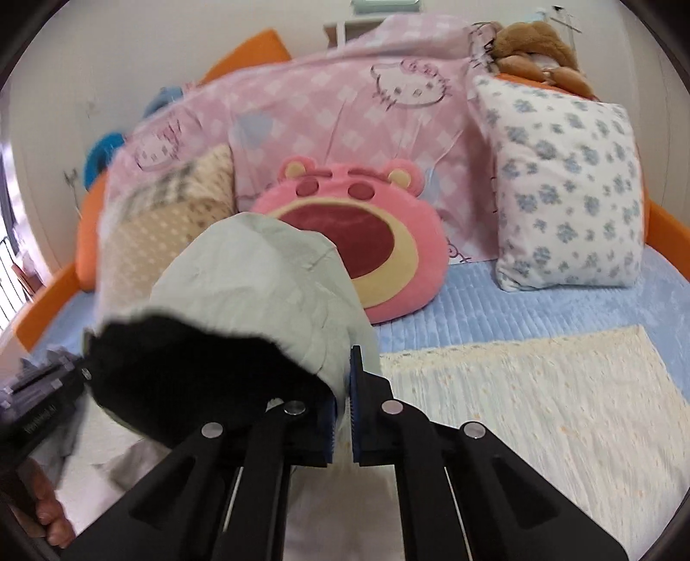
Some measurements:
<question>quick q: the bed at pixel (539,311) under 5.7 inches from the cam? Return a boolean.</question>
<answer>false</answer>
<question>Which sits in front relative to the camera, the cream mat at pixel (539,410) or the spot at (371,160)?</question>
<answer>That's the cream mat at pixel (539,410).</answer>
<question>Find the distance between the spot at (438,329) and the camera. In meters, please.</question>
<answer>Roughly 0.374 meters from the viewpoint.</answer>
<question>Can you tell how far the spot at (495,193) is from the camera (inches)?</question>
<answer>Close to 19.8 inches.</answer>
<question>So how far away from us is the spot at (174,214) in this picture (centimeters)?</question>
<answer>Maybe 37.1 centimeters.</answer>
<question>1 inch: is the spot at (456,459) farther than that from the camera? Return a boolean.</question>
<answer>true</answer>
